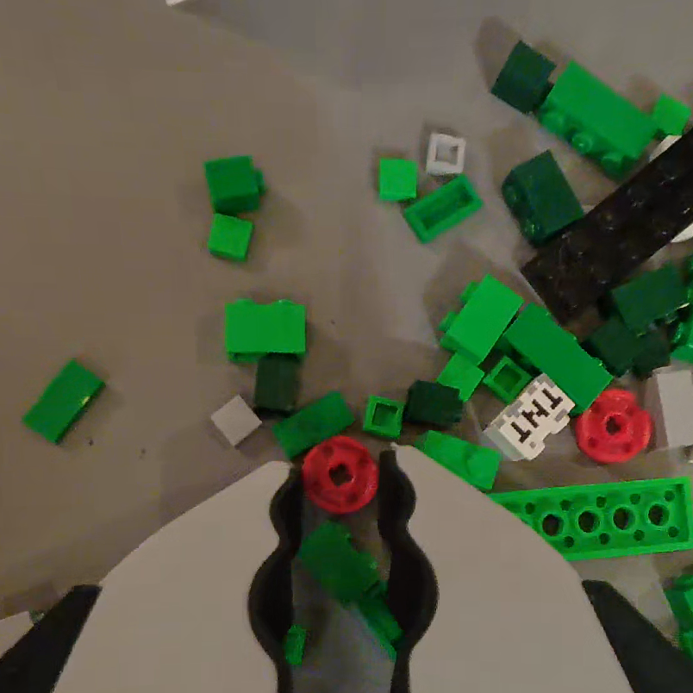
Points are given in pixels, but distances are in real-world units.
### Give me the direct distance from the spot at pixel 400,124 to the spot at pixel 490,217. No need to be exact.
3 cm

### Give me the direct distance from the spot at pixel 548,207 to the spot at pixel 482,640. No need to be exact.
11 cm

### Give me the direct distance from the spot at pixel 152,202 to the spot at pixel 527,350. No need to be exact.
8 cm

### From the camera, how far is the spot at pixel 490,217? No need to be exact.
17 cm

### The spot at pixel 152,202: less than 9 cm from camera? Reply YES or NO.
NO

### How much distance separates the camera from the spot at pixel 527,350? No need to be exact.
15 cm

